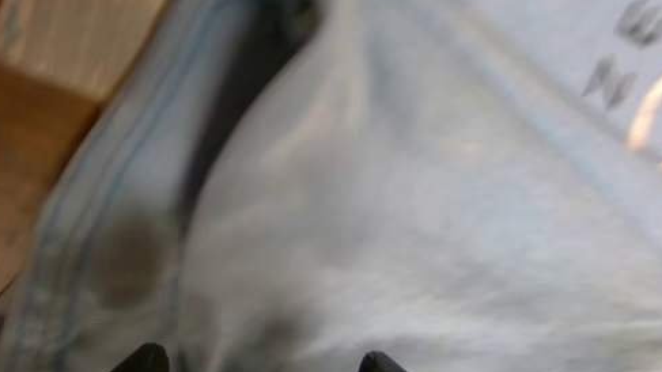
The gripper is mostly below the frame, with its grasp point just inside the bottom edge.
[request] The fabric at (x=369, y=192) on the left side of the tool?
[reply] No.
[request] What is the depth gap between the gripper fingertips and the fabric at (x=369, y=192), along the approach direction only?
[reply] 42 mm from the fingertips.
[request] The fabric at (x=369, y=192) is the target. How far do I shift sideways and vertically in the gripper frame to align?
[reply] It's 29 mm to the right and 23 mm up.
